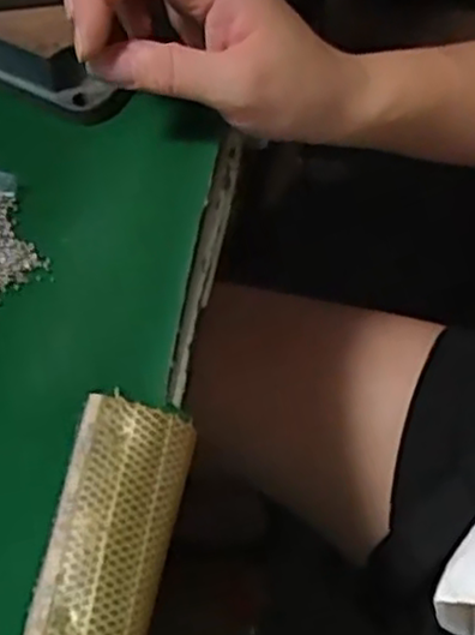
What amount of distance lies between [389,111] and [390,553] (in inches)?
10.63

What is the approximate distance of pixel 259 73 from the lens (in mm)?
314

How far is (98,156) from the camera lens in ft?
1.208

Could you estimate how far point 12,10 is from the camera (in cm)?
36.7

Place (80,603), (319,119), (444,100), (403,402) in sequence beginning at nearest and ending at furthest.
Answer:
(80,603) < (319,119) < (444,100) < (403,402)

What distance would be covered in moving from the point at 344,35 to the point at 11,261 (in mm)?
699

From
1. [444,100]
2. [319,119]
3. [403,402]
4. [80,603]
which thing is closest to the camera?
[80,603]

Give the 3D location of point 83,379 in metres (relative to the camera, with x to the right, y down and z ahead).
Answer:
(-0.059, 0.023, 0.316)

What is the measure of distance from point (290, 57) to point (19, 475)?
189 millimetres

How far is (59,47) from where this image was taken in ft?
1.167

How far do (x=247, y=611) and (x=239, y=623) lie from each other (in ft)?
0.051

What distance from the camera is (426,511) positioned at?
0.473 metres

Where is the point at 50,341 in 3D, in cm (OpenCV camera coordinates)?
(-7.3, 0.9, 32.5)

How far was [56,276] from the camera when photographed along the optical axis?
339mm

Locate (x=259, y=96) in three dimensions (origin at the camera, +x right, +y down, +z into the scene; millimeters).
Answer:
(8, -85, 316)

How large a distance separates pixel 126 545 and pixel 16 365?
8.3cm

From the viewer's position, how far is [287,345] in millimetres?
486

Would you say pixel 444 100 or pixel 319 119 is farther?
pixel 444 100

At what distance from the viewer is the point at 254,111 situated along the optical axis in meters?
0.321

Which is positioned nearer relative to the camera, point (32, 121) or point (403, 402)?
point (32, 121)

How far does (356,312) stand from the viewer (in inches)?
20.62

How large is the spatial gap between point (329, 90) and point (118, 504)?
18.3 centimetres
